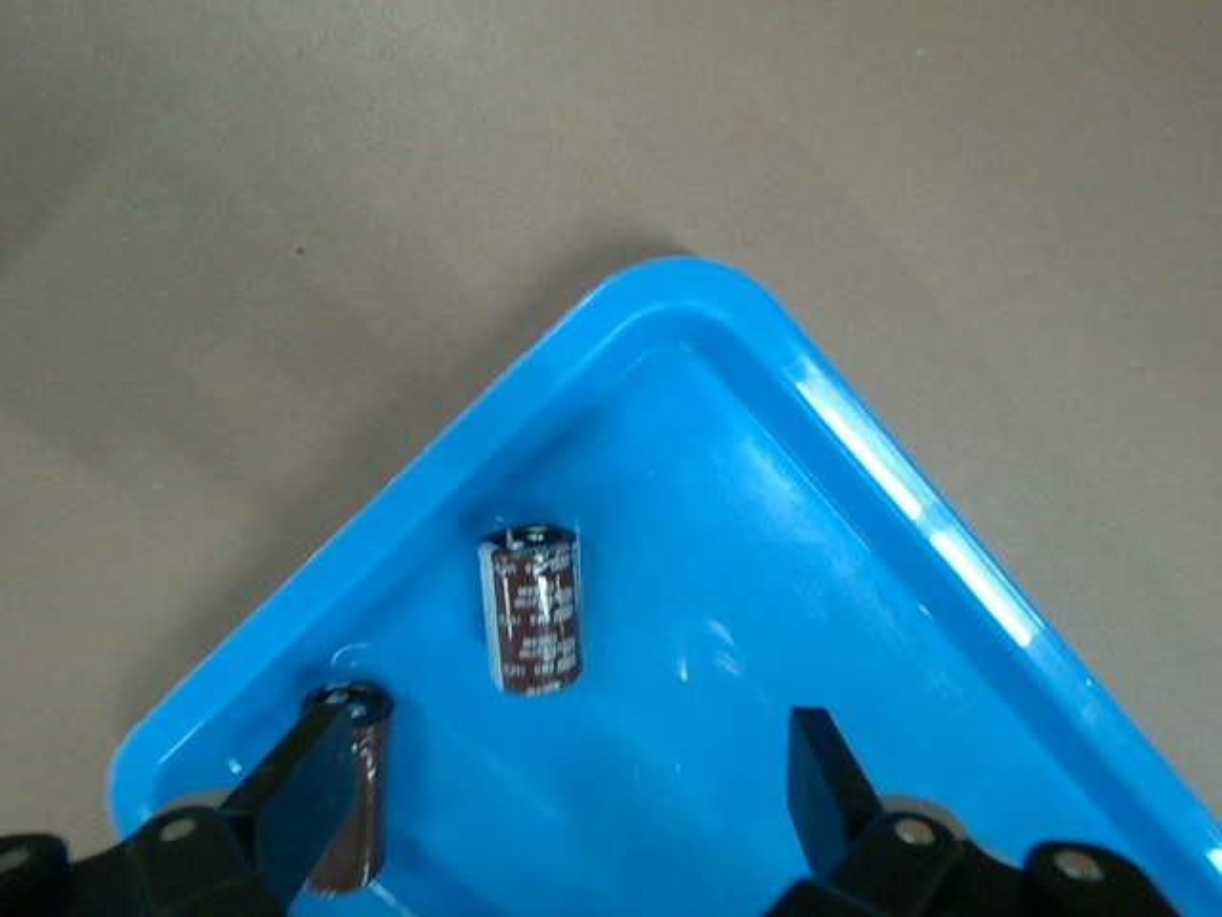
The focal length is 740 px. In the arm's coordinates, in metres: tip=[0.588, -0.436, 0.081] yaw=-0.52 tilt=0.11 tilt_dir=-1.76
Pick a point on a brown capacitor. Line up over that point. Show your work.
Brown capacitor: at (350, 864)
Spot straight below the gripper: (575, 636)
Offset right in the picture ≈ -0.075 m
Offset up in the picture ≈ -0.076 m
Picture right, in the arm's axes = (cos(yaw), sin(yaw)) = (cos(-0.52), sin(-0.52)) = (0.868, -0.497)
Picture up, in the arm's axes = (-sin(yaw), cos(yaw)) = (0.497, 0.868)
Move = offset right × picture right + offset up × picture up = -0.075 × (0.868, -0.497) + (-0.076) × (0.497, 0.868) = (-0.103, -0.029) m
New position = tip + move = (0.588, -0.436) + (-0.103, -0.029) = (0.485, -0.465) m
Distance to move = √((-0.103)² + (-0.029)²) = 0.107 m
Lined up before moving (within 0.02 m)? 0.107 ≥ 0.02, so no
